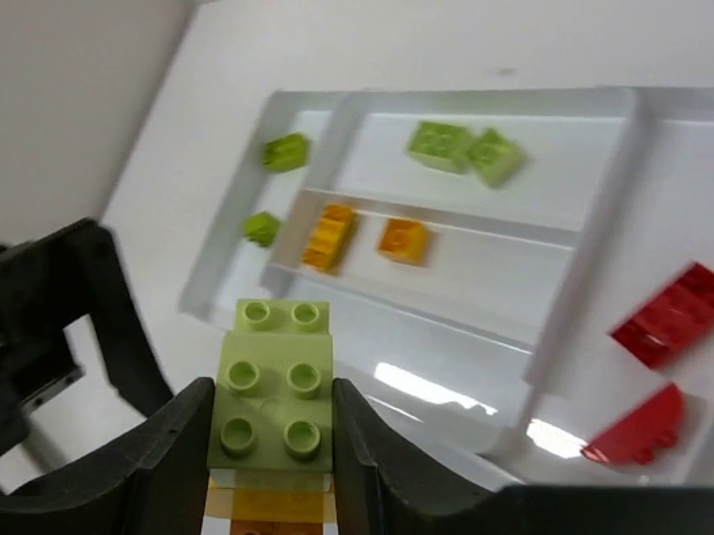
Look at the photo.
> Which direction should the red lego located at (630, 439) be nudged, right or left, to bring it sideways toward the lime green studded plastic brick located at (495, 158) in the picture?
left
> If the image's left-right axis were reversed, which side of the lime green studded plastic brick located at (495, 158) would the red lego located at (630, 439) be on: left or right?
left
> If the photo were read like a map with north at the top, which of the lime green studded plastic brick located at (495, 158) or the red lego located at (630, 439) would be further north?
the lime green studded plastic brick
